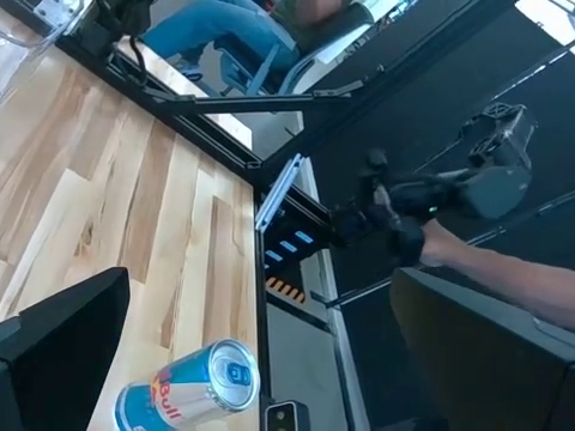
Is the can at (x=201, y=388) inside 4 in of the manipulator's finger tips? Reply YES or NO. NO
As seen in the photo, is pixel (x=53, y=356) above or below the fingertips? below
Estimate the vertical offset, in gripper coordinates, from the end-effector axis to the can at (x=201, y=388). 6.3 in down
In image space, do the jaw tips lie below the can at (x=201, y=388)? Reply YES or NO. NO
